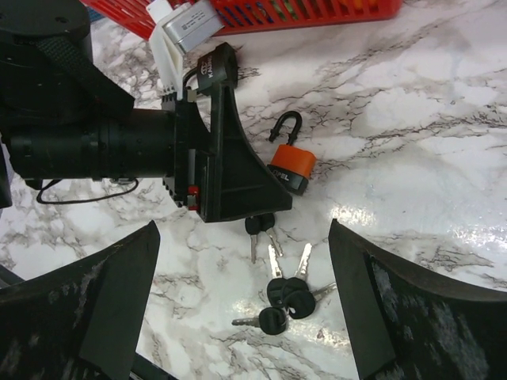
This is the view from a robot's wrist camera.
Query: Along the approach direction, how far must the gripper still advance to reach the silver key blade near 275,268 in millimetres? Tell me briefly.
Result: Still 66 millimetres.
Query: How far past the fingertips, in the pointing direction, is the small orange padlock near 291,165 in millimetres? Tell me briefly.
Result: 141 millimetres more.
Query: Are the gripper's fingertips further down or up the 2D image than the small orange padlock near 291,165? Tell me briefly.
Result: In the 2D image, the gripper's fingertips appear further down.
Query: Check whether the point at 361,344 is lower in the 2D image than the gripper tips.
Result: Yes.
